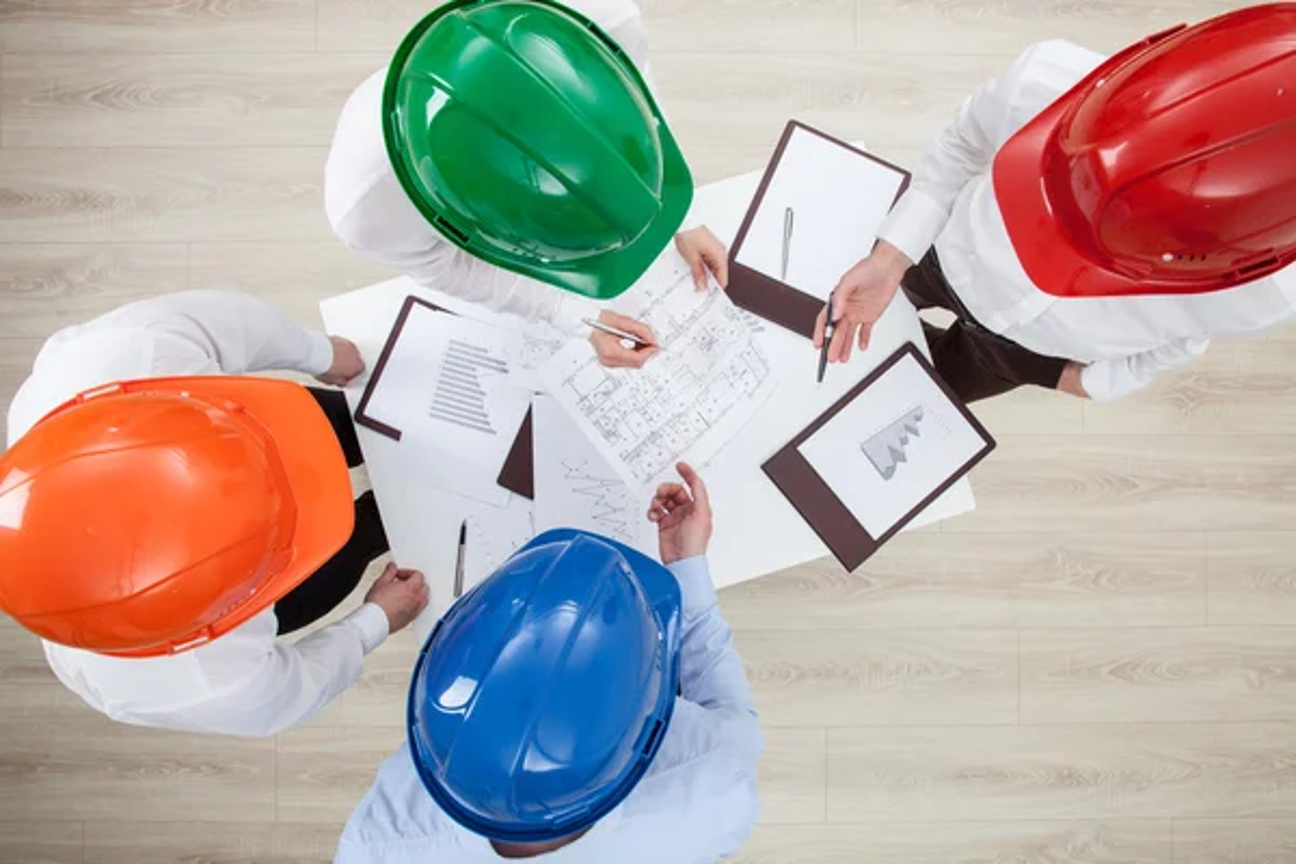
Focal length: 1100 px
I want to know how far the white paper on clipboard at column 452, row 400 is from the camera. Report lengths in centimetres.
It's 152.9 cm away.
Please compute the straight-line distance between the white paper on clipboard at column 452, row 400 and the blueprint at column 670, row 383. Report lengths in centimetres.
Somewhere around 30.4 cm.
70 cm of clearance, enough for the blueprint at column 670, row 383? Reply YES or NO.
YES.
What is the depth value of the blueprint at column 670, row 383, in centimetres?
Looks like 150.6 cm.
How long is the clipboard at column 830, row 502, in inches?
Around 10.5 in, longest side.
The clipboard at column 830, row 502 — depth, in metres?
I'd say 1.516 m.
